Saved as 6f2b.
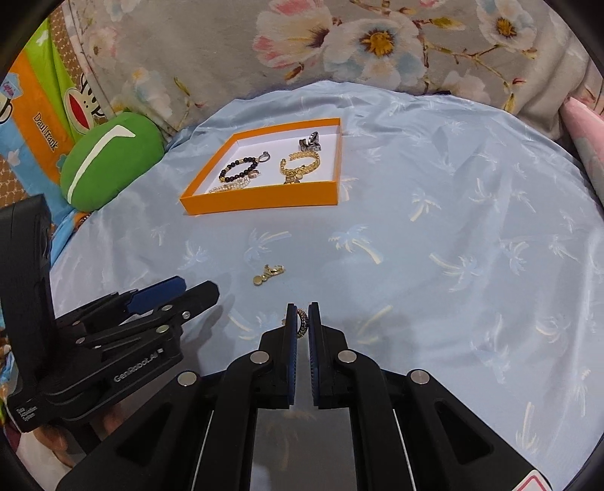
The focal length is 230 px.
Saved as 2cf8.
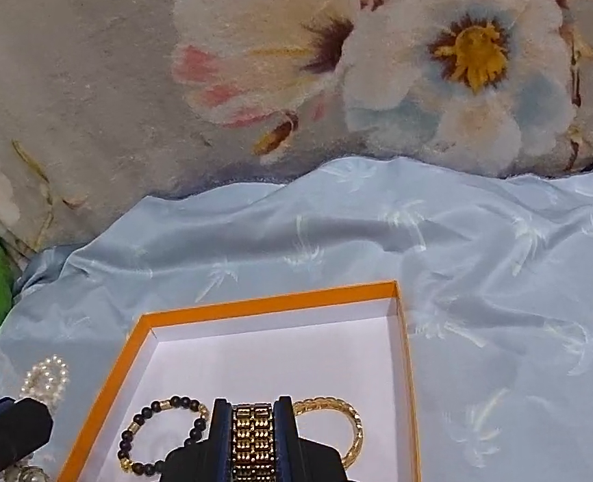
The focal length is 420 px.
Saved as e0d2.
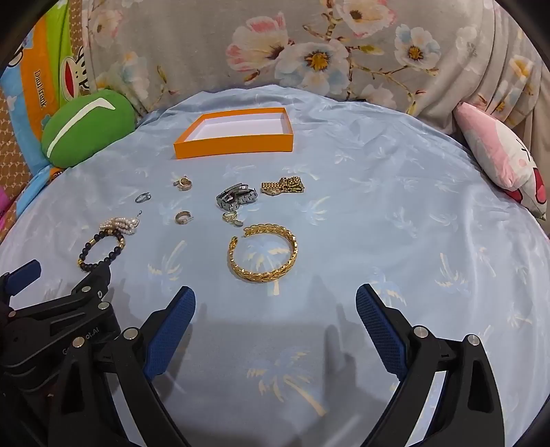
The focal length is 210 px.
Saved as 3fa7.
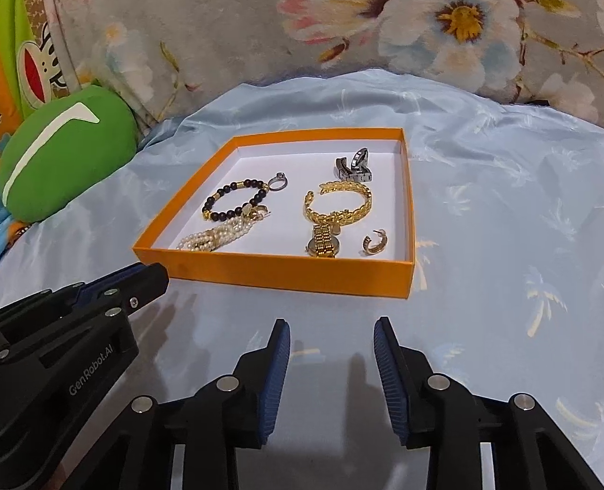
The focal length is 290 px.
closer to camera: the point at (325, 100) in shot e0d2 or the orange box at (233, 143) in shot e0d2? orange box at (233, 143) in shot e0d2
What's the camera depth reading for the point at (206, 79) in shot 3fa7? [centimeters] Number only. 44.0
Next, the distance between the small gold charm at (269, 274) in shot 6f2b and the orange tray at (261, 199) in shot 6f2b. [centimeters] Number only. 9.9
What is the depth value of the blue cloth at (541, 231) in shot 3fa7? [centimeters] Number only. 18.3
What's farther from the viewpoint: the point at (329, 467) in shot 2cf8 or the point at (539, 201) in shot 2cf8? point at (539, 201) in shot 2cf8
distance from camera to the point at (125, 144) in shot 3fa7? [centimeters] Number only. 47.8
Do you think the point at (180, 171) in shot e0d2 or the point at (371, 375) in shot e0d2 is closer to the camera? point at (371, 375) in shot e0d2
